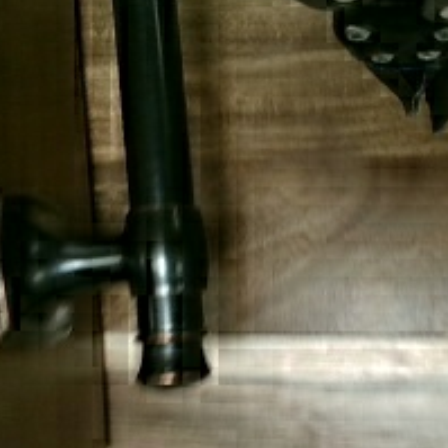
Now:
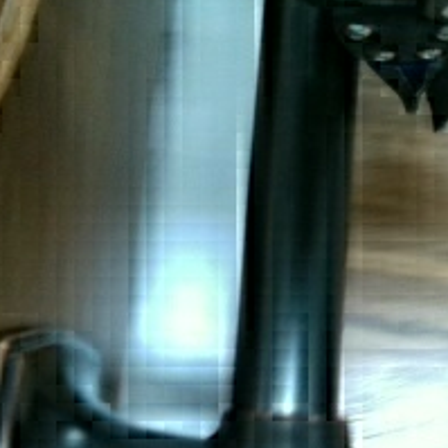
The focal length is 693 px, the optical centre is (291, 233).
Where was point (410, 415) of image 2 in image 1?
hidden
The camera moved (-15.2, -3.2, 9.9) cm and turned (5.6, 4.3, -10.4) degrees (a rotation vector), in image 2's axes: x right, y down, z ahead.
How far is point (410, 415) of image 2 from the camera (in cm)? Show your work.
Same point in image 1: hidden, so can't triangulate
Depth by eye ≈ 19.7 cm
